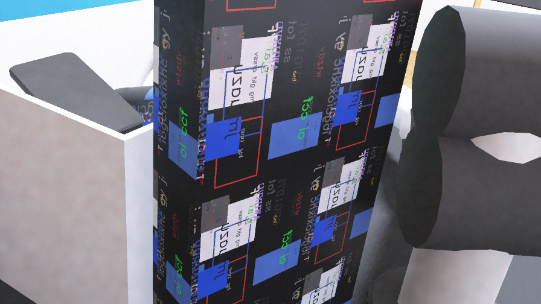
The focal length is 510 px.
1. Measure the straight-line distance from the phone located at (76,91) to the surface at (468,190).
Options: 23.1in | 9.8in | 35.4in | 15.0in
15.0in
2. How far back from the lens is the surface at (43,80)?
Options: 5.7in | 39.4in | 10.8in | 20.6in
20.6in
3. How far away from the viewer does the surface at (55,212) sit?
Options: 36.1in | 16.6in
16.6in
4. Depth to the phone located at (76,91), please.
Options: 14.4in | 29.0in | 20.4in
20.4in
5. How distant is the surface at (261,124) from the surface at (396,265)?
Options: 9.7in | 31.7in | 14.4in | 21.4in
14.4in
6. I need the depth offset of the surface at (342,281) relative to the surface at (468,190), please.
Options: 10.8in | 5.2in | 7.5in | 3.6in
3.6in
